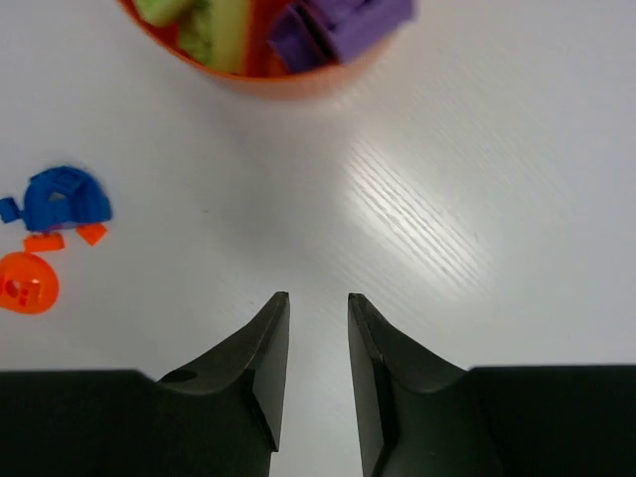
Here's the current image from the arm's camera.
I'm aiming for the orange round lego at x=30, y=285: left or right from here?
That's left.
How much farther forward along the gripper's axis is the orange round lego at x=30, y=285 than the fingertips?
The orange round lego at x=30, y=285 is 8cm ahead.
